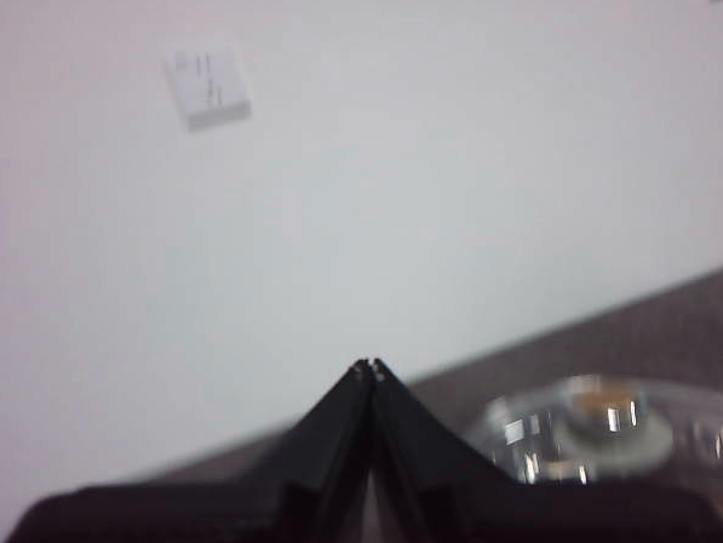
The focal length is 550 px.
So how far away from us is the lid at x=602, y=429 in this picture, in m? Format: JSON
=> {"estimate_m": 0.332}
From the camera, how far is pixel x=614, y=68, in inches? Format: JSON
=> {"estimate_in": 32.9}
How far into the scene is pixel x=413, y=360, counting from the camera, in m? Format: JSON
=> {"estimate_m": 0.882}
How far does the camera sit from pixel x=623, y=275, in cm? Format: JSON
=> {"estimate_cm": 92.7}
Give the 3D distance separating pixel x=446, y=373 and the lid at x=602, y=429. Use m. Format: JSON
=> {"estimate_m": 0.516}
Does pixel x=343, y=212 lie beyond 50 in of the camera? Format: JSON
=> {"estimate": false}
